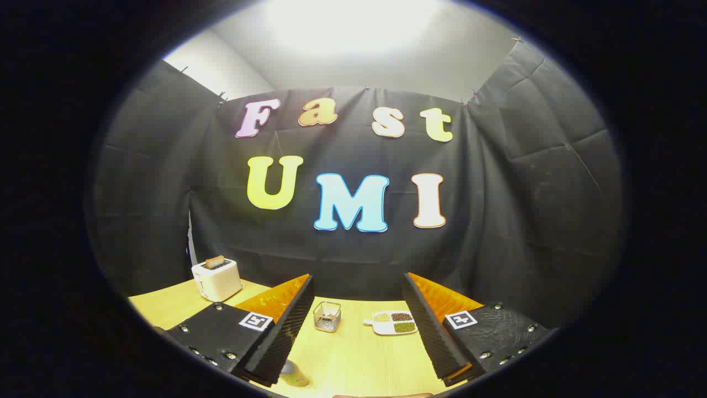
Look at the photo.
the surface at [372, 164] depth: 33 in
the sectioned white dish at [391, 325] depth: 19 in
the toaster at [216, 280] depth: 18 in
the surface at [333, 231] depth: 32 in
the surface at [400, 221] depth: 31 in
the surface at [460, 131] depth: 33 in
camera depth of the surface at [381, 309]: 24 in
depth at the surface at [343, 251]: 31 in
